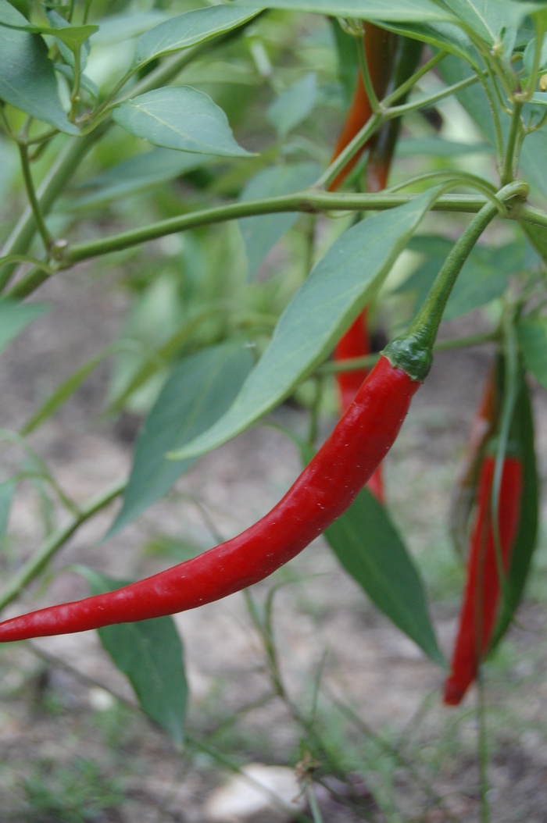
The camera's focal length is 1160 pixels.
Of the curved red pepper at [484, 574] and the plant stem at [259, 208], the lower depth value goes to the plant stem.
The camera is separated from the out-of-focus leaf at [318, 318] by 205 mm.
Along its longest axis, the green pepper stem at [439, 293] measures 45 mm.
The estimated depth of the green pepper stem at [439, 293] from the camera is 238 mm.
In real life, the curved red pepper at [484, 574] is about 82 mm long.
